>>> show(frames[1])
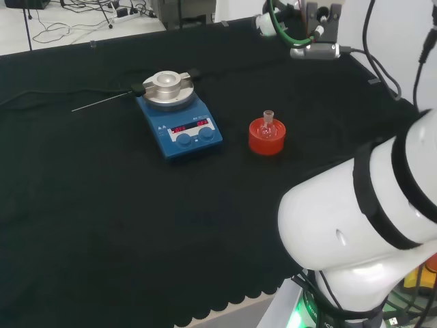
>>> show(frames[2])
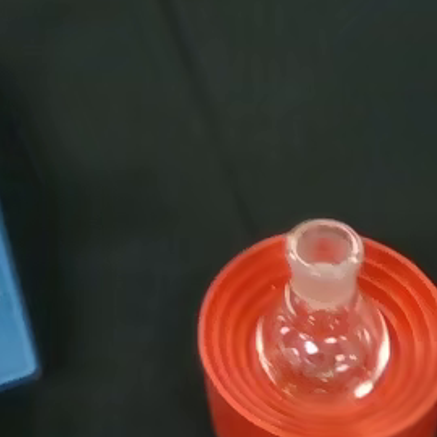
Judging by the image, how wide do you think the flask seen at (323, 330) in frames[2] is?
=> 0.039 meters
